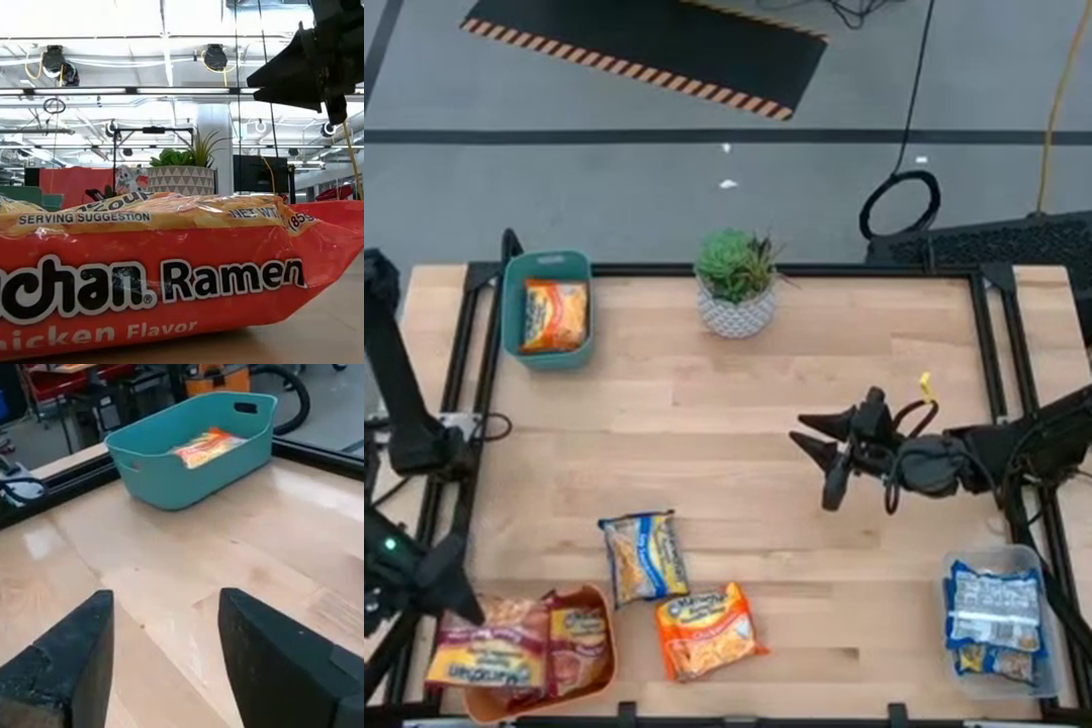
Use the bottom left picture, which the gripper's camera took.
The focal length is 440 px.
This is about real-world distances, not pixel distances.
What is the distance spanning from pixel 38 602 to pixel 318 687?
0.388 m

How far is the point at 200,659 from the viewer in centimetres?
32.8

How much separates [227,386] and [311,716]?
9.775 ft

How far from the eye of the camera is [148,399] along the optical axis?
9.472 feet

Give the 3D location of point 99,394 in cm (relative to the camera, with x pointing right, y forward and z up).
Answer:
(-52.3, 270.4, 95.9)

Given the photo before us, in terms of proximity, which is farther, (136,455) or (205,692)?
(136,455)

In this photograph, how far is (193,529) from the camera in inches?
19.00

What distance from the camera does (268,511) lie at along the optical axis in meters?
0.488

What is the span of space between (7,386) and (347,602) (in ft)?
13.142

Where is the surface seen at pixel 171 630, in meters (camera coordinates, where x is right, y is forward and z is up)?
(-0.010, 0.357, -0.068)

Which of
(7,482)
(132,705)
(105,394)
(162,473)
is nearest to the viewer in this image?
(132,705)

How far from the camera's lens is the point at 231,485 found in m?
0.553

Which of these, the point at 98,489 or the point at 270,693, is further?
the point at 98,489

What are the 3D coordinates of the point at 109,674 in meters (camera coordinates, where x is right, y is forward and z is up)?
(-0.016, 0.093, -0.027)

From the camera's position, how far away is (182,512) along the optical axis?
0.519m

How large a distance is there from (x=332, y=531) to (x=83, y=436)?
274.7cm

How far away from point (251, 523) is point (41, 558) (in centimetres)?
23.5

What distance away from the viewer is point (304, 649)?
0.076 meters

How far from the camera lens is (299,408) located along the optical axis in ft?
9.956

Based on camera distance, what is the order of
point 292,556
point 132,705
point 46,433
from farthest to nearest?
point 46,433
point 292,556
point 132,705

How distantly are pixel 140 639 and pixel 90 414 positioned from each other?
2627mm

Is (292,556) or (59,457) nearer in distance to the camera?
(292,556)

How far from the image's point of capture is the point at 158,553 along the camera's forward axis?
17.96 inches
